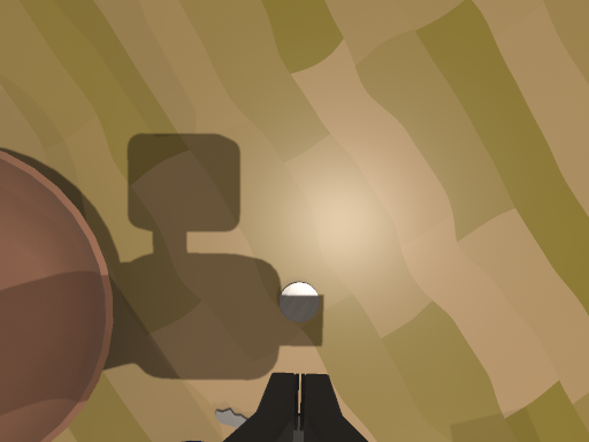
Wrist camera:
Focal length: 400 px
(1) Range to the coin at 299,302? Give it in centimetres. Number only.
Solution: 20.1
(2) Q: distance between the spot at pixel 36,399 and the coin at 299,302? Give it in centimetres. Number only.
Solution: 13.0
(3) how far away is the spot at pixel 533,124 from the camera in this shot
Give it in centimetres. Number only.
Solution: 20.5
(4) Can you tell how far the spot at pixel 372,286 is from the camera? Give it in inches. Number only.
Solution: 8.1
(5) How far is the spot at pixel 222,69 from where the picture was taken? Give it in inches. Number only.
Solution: 7.8
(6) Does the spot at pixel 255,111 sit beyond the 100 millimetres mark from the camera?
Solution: yes
